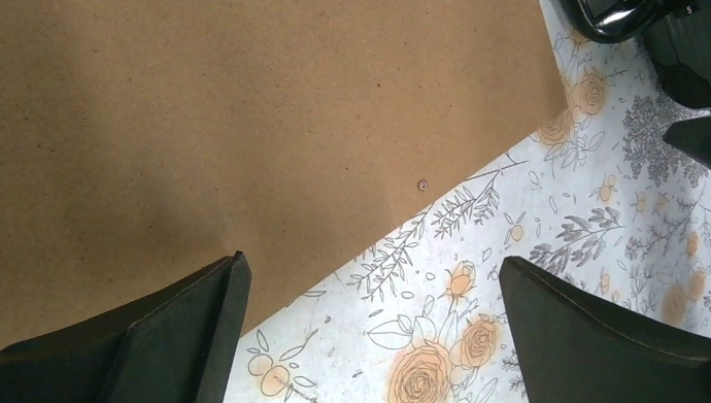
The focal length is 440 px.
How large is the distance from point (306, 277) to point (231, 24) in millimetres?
101

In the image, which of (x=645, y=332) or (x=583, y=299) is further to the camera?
(x=583, y=299)

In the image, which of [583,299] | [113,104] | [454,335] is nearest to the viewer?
[583,299]

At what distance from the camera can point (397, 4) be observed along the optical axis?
0.198m

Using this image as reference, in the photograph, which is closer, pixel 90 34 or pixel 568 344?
pixel 568 344

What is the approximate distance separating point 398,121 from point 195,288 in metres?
0.124

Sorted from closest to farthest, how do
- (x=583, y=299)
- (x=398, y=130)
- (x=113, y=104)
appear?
(x=583, y=299) < (x=113, y=104) < (x=398, y=130)

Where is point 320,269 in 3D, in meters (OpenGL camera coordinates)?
(-0.014, -0.029, -0.187)

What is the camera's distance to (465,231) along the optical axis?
227 mm

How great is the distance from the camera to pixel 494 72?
0.229 meters

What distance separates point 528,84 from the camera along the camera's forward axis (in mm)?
242

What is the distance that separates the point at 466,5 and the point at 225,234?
159 mm

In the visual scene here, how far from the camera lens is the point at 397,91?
0.201 m

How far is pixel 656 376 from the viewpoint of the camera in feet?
0.206

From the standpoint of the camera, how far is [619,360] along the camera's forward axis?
0.239 ft

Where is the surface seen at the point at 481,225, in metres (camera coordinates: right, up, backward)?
(0.067, -0.013, -0.232)

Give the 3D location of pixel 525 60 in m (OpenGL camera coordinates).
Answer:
(0.094, 0.078, -0.239)

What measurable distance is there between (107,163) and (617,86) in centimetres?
30.0

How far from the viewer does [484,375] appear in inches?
9.49

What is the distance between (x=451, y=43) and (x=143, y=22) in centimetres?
13.5

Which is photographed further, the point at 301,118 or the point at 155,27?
the point at 301,118

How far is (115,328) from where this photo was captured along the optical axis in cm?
8.5

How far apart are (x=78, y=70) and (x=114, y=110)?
0.015 metres
